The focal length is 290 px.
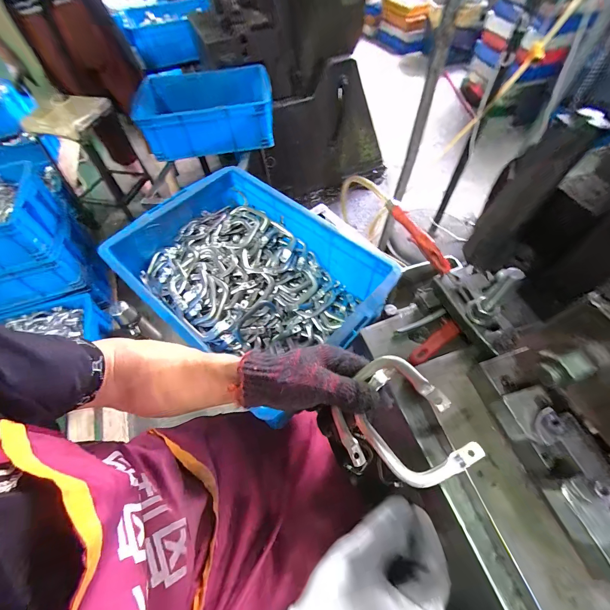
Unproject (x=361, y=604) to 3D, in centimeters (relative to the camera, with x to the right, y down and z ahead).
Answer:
(3.7, 19.8, 19.0)

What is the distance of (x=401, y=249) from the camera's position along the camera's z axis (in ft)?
4.749

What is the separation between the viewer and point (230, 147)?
3.722 feet

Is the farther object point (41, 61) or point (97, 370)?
point (41, 61)

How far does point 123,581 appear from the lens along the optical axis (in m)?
0.251

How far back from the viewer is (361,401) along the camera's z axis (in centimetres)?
27.4

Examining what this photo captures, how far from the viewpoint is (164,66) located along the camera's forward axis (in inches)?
64.47

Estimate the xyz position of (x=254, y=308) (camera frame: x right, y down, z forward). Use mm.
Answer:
(-101, 7, 577)

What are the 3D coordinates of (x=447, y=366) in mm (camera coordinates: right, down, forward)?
(186, 80, 374)

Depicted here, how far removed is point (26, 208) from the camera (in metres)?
0.941

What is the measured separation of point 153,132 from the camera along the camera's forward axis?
106.3cm

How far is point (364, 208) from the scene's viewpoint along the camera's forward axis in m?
1.692

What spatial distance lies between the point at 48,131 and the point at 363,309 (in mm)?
1738

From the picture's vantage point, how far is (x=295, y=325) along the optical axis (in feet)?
1.991

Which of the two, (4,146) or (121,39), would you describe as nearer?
(121,39)

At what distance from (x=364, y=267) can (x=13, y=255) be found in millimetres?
1134

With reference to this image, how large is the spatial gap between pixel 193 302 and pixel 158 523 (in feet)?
1.158

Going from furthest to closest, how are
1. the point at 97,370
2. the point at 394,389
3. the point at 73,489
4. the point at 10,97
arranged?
the point at 10,97, the point at 394,389, the point at 97,370, the point at 73,489

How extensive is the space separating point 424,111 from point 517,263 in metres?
0.606

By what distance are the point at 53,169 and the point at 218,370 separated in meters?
2.023

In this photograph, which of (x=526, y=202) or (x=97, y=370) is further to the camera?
(x=526, y=202)

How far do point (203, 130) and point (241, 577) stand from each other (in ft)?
4.118

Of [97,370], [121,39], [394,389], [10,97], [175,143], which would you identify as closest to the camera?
[97,370]
